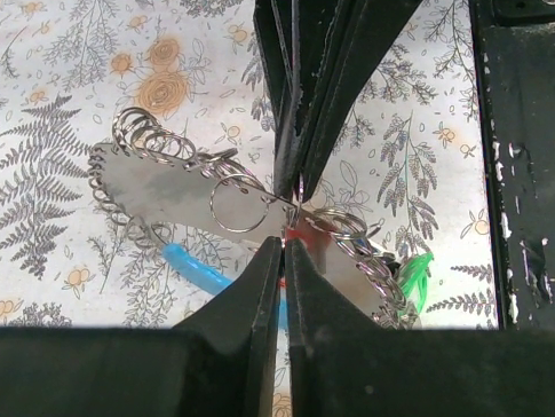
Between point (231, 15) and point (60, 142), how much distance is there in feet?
0.57

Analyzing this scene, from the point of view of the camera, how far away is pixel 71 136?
35.8 cm

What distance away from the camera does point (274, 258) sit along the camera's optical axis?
0.12 m

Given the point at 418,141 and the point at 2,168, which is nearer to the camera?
the point at 418,141

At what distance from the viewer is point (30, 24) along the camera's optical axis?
0.42m

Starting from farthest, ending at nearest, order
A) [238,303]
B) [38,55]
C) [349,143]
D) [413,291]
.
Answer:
[38,55] → [349,143] → [413,291] → [238,303]

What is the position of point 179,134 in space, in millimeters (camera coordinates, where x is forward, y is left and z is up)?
(332, 73, 55)

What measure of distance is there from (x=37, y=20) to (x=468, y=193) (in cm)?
41.8

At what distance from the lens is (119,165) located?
0.655 ft

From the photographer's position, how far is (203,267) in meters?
0.27

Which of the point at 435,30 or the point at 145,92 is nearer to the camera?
the point at 435,30

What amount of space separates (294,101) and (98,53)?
0.31 metres

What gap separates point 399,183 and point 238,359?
24.5 cm

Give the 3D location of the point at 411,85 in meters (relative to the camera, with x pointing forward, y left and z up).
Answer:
(0.298, -0.092, 0.084)

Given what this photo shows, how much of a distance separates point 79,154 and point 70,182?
24mm

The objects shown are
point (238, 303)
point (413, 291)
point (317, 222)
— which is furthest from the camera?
point (413, 291)

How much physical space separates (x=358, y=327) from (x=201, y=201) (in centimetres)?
12.1

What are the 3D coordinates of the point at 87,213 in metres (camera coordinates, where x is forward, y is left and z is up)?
(0.326, 0.137, -0.004)

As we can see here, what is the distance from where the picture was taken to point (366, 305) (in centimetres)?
17.8

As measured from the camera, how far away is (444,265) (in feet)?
0.82

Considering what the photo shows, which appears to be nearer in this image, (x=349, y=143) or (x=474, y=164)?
(x=474, y=164)

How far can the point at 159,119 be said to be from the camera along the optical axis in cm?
34.2

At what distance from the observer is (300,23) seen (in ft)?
0.42
